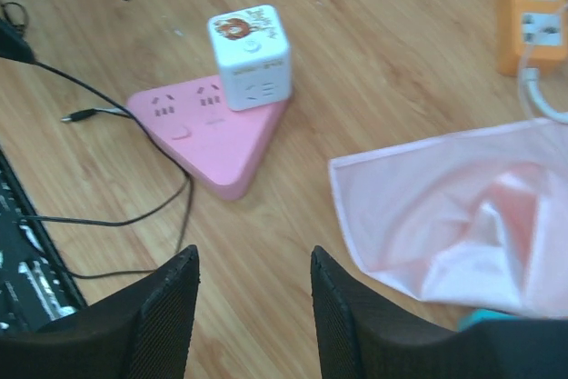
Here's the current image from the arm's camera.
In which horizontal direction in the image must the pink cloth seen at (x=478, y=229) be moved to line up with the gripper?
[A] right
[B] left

B

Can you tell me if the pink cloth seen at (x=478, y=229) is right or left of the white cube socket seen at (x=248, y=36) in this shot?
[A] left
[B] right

B

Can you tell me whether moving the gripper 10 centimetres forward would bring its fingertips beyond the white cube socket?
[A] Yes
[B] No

B

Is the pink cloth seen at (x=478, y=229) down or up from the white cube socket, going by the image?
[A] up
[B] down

B

